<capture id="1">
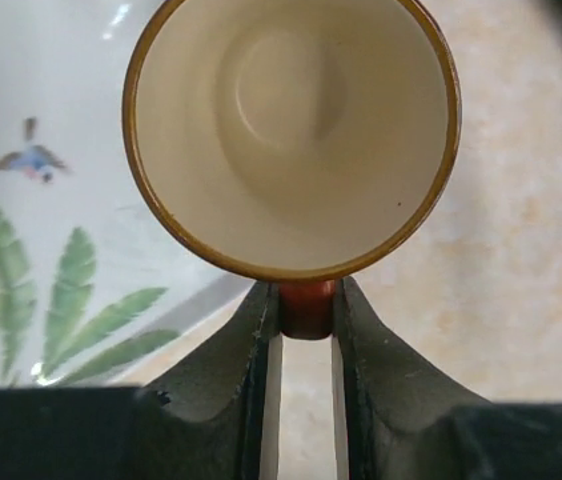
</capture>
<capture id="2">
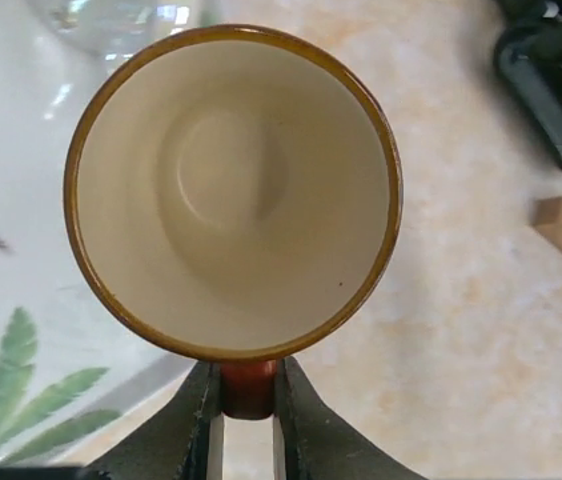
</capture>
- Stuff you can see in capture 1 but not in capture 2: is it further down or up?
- down
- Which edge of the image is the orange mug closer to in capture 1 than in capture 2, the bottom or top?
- top
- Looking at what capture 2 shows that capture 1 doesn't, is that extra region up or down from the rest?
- up
